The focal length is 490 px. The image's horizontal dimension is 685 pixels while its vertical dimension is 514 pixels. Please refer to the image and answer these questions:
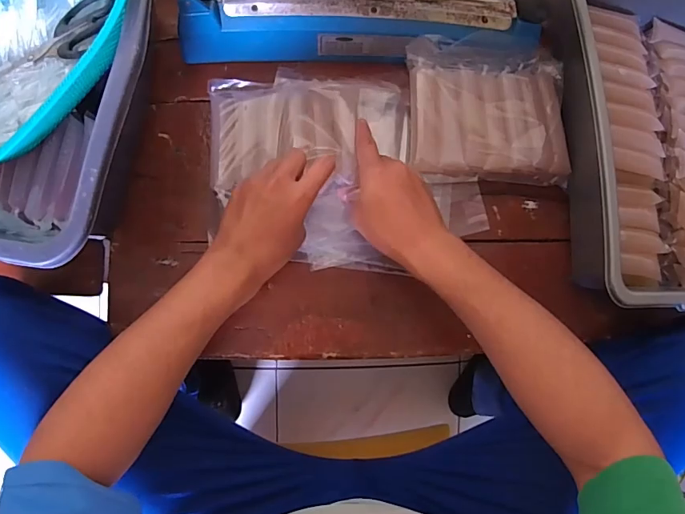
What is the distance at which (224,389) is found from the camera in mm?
693

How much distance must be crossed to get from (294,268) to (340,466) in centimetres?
22.5

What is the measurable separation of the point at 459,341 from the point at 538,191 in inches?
7.49

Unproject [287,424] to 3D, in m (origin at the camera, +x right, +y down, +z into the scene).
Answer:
(-0.085, 0.269, 0.754)

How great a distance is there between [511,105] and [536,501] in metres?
0.425

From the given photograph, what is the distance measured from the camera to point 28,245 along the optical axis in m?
0.333

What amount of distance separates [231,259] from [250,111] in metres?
0.177

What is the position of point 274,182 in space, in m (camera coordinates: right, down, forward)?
(-0.057, -0.064, 0.414)

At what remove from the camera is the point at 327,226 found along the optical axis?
516mm

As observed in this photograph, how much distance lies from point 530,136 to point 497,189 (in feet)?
0.227

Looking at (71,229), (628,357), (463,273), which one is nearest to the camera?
(71,229)

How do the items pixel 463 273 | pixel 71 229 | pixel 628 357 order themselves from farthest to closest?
1. pixel 628 357
2. pixel 463 273
3. pixel 71 229

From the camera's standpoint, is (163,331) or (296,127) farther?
(296,127)

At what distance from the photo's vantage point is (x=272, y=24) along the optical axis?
45.7 cm

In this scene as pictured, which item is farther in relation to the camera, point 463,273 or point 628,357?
point 628,357

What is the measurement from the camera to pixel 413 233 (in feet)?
1.370

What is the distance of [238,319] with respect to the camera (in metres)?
0.490

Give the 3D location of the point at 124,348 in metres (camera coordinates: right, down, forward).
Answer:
(-0.167, 0.073, 0.349)

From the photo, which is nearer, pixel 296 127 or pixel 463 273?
pixel 463 273

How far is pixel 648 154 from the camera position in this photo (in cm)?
47.6

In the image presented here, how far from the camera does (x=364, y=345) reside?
1.627ft

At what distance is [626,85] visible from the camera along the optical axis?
46.9 cm

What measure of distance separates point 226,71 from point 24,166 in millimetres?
248
